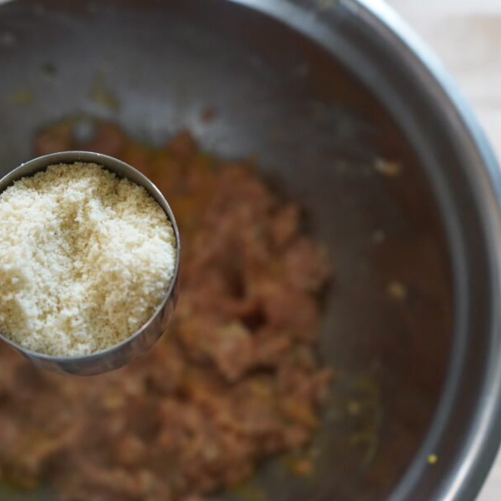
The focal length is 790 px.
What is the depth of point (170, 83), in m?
0.300
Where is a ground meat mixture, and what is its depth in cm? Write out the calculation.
Position in the image: (185, 379)
Endpoints: (22, 485), (300, 233)
Apparent span = √((300 − 22)² + (485 − 233)²) = 375 px
True span ≈ 14.5 cm
Depth = focal length × true span ÷ apparent span = 790 × 14.5 ÷ 375 = 30.5 cm
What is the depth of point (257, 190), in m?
0.313
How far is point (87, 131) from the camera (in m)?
0.315
